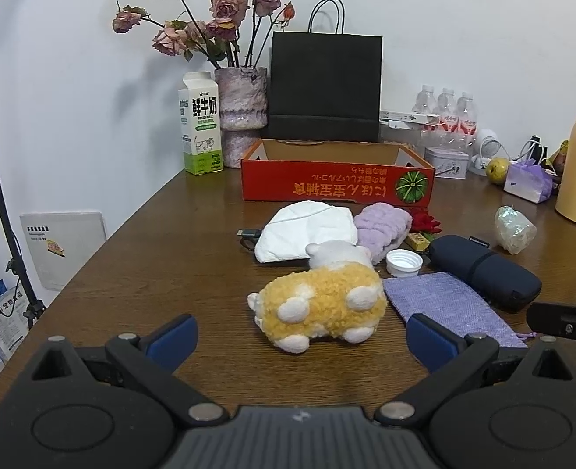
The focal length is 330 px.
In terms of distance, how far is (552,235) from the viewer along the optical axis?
1.438ft

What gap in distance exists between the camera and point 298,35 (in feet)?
2.09

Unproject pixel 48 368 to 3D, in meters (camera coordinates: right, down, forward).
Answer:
(-0.071, 0.039, 0.070)

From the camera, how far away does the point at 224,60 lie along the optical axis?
27.33 inches

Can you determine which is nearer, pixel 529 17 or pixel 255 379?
pixel 255 379

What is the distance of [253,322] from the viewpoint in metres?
0.28

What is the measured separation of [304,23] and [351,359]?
2.586 ft

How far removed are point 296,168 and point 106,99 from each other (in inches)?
26.40

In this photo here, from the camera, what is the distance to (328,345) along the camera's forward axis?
0.25 metres

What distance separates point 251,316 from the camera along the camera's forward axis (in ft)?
0.94

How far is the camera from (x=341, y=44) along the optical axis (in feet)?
2.08

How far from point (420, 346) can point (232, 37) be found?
2.180 ft

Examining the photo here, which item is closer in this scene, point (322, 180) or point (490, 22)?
point (322, 180)

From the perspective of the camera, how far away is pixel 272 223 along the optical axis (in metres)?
0.37

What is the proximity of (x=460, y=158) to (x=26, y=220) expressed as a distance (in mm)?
1433

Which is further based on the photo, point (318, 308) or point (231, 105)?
point (231, 105)

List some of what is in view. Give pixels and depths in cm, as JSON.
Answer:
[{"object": "open red cardboard box", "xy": [337, 183], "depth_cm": 52.3}, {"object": "purple woven pouch", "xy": [449, 308], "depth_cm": 27.7}, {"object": "milk carton", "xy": [200, 130], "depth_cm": 67.5}, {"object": "black paper bag", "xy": [326, 86], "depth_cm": 67.7}, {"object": "dark blue case", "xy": [486, 270], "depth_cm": 29.2}]

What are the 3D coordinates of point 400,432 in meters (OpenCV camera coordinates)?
(0.021, 0.038, 0.051)
